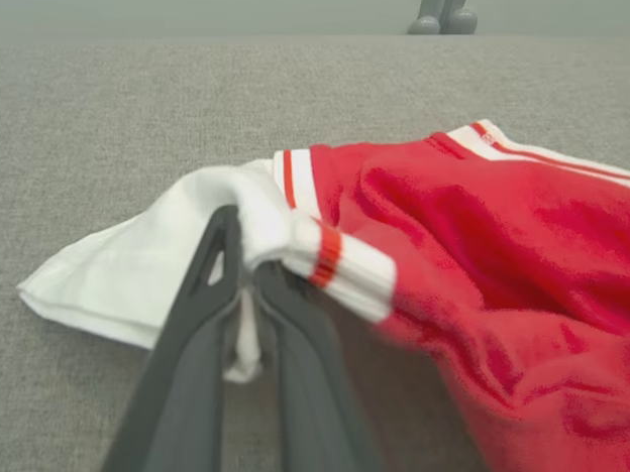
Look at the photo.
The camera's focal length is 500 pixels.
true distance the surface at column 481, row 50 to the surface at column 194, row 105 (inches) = 7.5
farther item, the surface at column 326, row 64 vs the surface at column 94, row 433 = surface at column 326, row 64
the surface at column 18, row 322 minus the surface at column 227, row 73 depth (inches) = -4.7
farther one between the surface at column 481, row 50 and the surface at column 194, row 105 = surface at column 481, row 50
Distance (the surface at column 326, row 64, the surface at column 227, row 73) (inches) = 2.4
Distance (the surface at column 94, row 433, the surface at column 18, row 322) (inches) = 2.0
